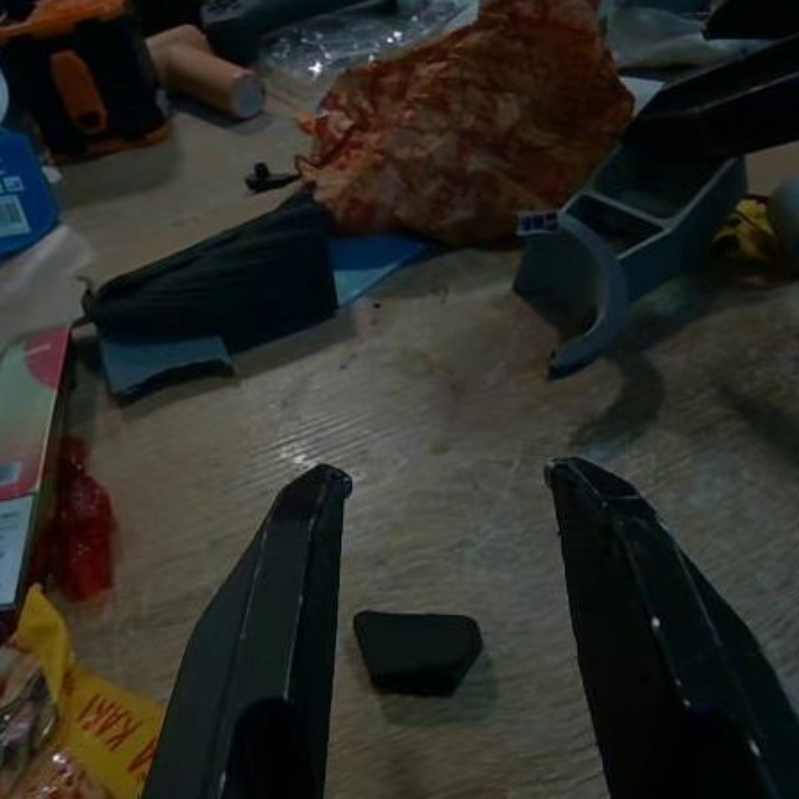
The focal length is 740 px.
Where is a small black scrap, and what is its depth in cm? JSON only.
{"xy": [417, 655], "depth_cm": 18.6}
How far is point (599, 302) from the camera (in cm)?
24.9
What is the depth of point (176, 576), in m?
0.228
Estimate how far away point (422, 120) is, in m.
0.305
